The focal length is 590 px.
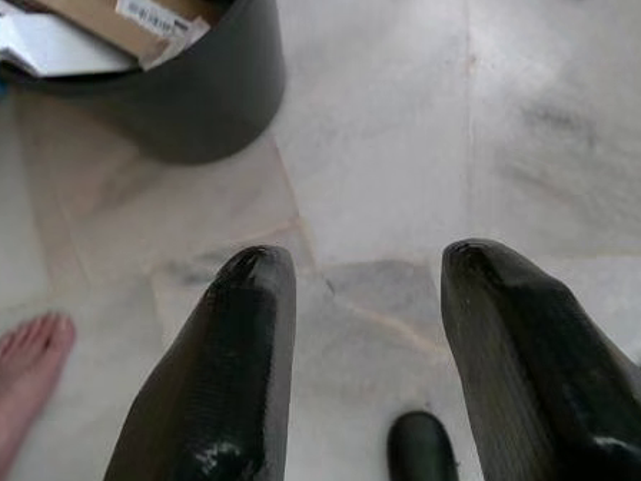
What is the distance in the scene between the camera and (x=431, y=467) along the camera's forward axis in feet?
1.944

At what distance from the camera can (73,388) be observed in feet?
2.340

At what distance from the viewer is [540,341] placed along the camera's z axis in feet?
0.215

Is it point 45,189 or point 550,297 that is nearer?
point 550,297

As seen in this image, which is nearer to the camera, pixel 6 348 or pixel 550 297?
pixel 550 297

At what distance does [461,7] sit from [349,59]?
0.533ft

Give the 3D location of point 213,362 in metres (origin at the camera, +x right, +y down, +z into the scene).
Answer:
(-0.012, 0.013, 0.063)

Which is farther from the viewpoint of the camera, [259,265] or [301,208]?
[301,208]

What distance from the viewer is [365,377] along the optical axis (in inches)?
26.01

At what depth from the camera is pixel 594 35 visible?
72.4cm

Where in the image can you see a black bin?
(172, 92)

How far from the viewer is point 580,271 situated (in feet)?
2.173

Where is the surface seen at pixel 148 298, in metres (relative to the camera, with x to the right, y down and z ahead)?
(-0.212, 0.071, 0.721)

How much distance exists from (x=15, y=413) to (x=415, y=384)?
0.464 m

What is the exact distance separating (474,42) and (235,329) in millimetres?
749

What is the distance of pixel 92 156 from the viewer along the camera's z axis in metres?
0.771

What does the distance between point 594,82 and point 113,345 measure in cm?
67.7

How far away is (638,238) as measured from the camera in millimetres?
664
